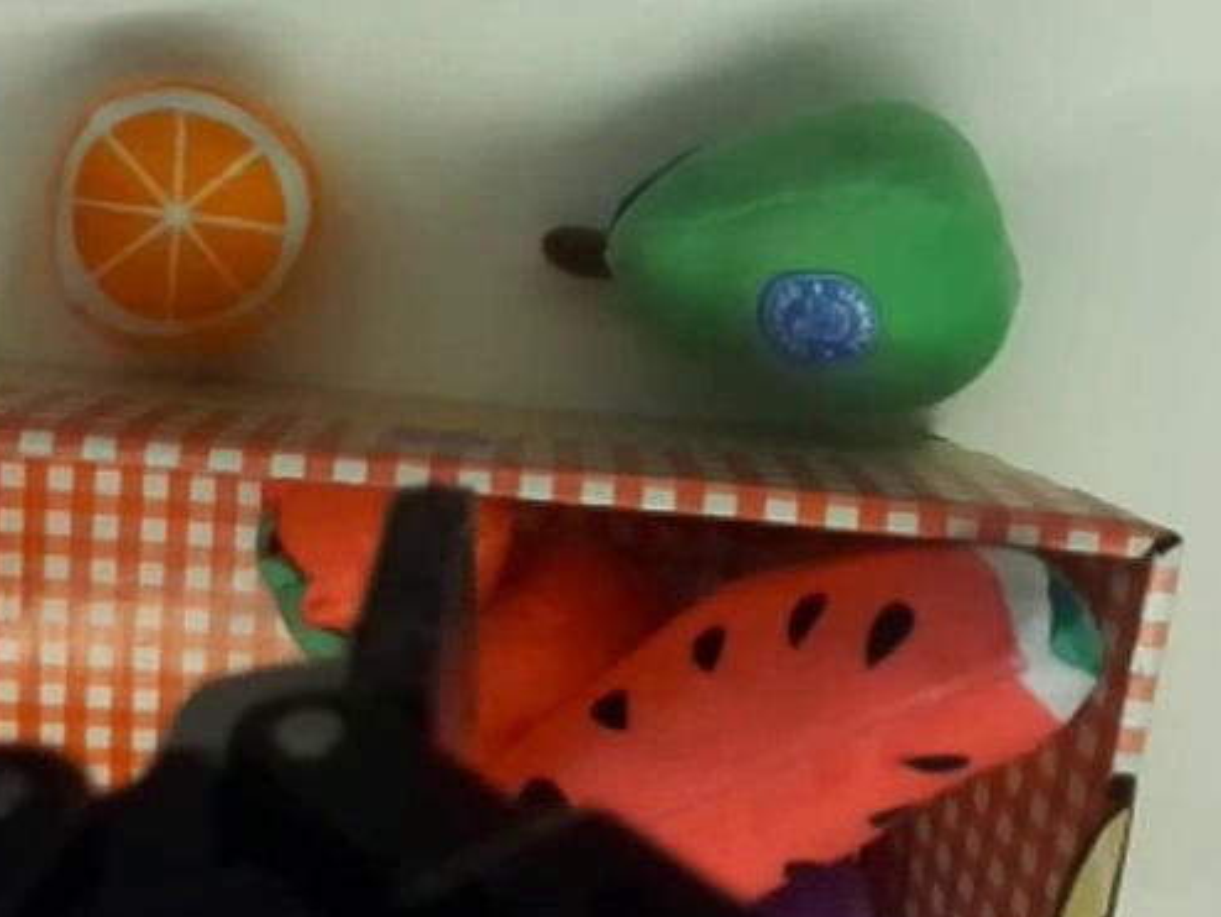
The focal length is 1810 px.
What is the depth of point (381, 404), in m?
0.383
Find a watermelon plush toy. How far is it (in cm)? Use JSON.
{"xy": [834, 663], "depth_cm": 31.0}
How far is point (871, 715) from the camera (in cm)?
30.4
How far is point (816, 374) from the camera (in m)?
0.349
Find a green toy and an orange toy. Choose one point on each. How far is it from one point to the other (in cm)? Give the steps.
Green toy: at (834, 250), depth ≈ 34.1 cm
Orange toy: at (181, 218), depth ≈ 35.5 cm
Offset across the image ≈ 12.6 cm
Depth offset = 35.5 − 34.1 = 1.4 cm
Total distance = √(offset across the image² + depth offset²) = √(12.6² + 1.4²) = 12.7 cm
